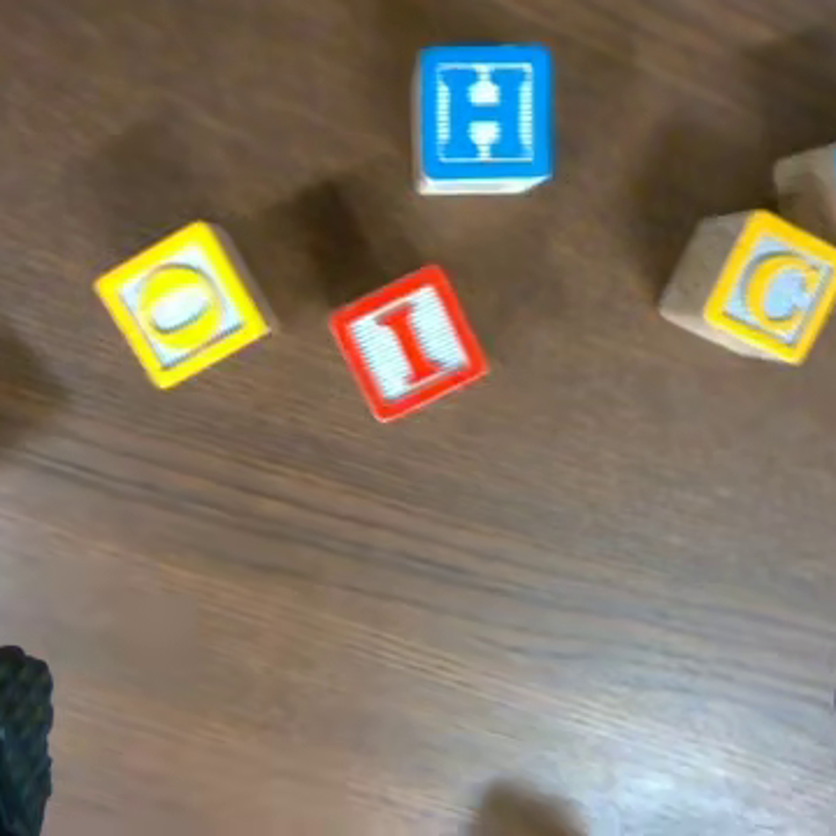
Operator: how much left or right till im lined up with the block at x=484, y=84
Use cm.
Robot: Estimate: 1.6 cm right.
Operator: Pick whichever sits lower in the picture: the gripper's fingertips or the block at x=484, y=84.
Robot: The gripper's fingertips are lower in the picture.
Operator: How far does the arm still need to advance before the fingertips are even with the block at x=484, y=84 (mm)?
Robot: 122 mm more.
